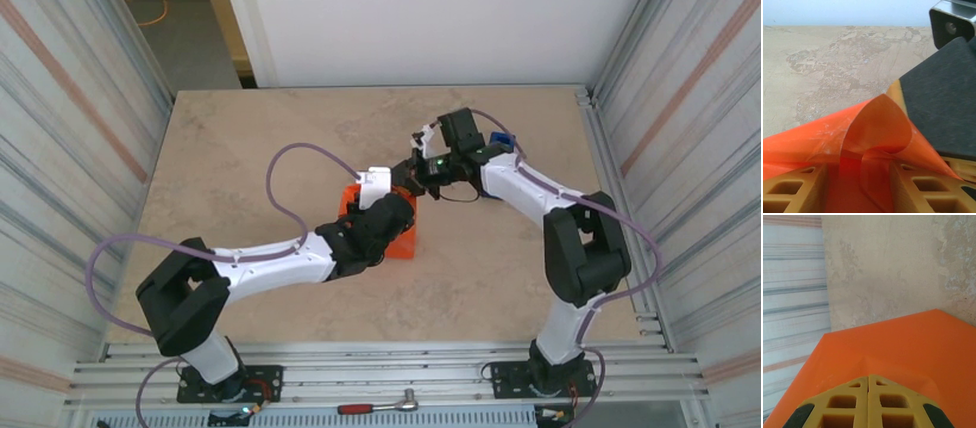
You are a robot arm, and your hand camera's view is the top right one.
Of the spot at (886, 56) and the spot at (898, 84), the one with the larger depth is the spot at (886, 56).
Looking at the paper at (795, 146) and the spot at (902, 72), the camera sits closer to the paper at (795, 146).
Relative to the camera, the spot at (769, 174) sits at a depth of 0.081 m.
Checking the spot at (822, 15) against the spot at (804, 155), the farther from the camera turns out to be the spot at (822, 15).
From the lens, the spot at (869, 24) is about 0.534 m away.
